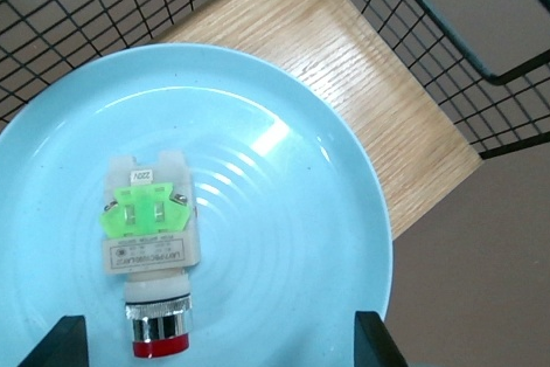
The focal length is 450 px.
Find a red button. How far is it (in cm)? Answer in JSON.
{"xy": [157, 348], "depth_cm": 18.5}
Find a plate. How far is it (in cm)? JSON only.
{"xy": [293, 222], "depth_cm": 21.6}
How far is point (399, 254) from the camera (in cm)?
38.9
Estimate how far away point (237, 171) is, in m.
0.22
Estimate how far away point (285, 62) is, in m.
0.23
